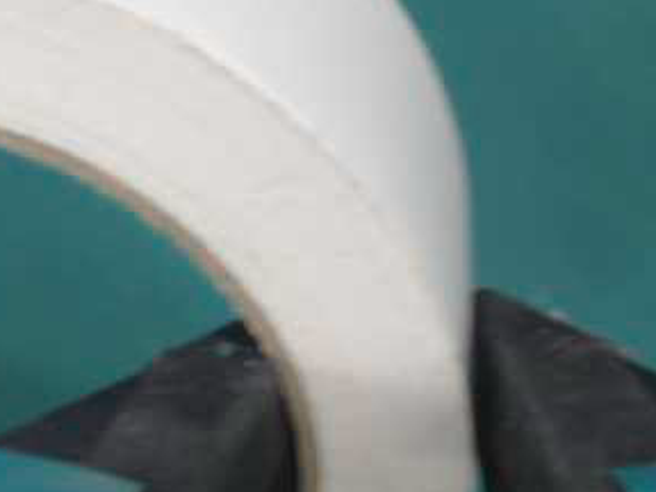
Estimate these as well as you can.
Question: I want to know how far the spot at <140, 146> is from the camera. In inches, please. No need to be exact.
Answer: 4 in.

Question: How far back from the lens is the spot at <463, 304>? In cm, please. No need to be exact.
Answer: 14 cm.

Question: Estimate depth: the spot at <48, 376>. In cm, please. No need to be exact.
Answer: 30 cm.

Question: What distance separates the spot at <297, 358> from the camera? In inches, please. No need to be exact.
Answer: 5 in.

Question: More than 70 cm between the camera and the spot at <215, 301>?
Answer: No.

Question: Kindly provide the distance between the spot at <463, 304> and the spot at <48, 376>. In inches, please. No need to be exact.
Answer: 7 in.

